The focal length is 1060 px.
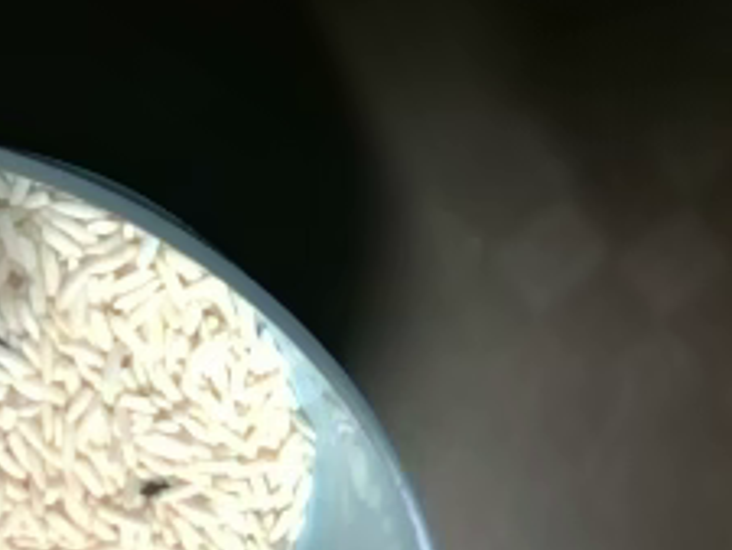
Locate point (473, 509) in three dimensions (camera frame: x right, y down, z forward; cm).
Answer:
(1.6, 3.5, 15.8)

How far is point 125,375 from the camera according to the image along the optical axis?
0.134m

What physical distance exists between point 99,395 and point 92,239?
0.021m

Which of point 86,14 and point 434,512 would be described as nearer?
point 86,14

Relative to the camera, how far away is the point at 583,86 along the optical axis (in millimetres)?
140

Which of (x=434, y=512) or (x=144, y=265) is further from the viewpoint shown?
(x=434, y=512)

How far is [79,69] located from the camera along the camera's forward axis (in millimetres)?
132

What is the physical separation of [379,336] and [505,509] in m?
0.034

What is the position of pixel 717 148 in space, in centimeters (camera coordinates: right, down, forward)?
(4.6, -1.7, 14.5)

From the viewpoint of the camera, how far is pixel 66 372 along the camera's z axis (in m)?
0.132

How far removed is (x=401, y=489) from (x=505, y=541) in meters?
0.065

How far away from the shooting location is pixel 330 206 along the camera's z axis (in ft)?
0.463

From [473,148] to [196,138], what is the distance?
36 millimetres

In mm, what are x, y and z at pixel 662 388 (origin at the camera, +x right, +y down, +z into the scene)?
(43, 17, 155)

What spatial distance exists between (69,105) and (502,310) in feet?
0.210

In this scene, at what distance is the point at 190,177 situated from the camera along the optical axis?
138 millimetres

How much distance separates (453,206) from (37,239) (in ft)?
0.178

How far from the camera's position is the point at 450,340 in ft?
0.488

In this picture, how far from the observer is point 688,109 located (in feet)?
0.467

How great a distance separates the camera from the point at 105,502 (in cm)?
13.9
